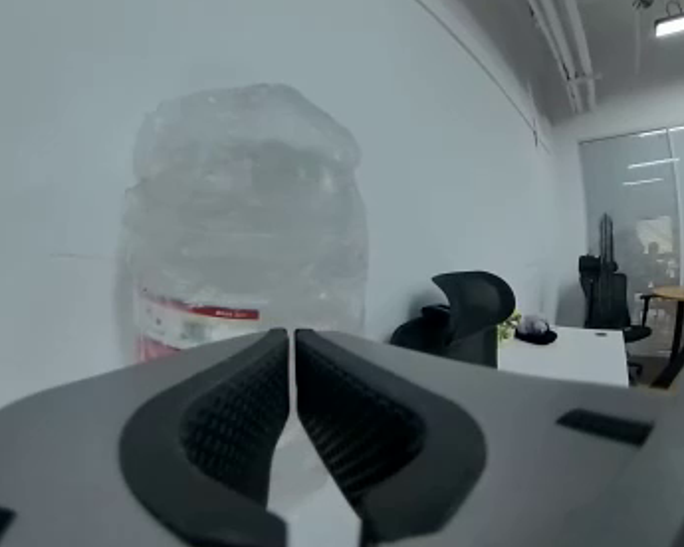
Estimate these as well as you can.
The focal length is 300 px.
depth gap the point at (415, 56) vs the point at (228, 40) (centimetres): 44.5
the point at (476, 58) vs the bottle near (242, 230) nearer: bottle near (242, 230)
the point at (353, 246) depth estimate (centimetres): 27.4
